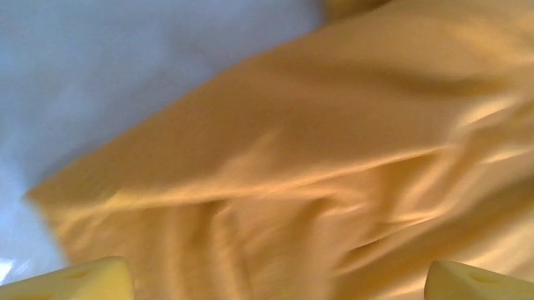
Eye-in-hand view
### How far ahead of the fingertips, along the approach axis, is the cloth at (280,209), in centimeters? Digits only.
7.1

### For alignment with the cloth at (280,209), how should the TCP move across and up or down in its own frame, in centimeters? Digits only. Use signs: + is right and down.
0.1, 2.9

